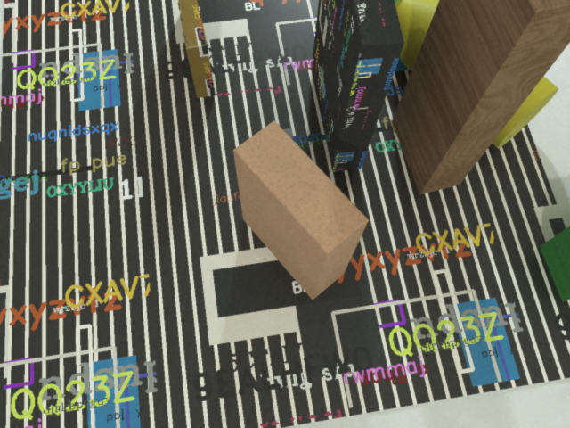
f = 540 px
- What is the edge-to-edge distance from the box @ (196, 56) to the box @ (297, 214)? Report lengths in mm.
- 107 mm.
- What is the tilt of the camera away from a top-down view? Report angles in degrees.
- 21 deg.
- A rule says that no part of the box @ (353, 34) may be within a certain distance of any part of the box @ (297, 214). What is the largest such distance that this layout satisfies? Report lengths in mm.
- 51 mm.
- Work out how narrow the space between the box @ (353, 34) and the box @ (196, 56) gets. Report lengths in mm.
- 90 mm.
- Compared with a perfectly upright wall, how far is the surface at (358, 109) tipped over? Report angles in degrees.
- 0 deg.
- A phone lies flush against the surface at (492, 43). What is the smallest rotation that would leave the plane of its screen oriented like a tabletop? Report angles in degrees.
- 90 deg.
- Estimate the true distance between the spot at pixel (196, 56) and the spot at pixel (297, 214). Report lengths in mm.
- 181 mm.
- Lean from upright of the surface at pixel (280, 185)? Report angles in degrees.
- 90 deg.
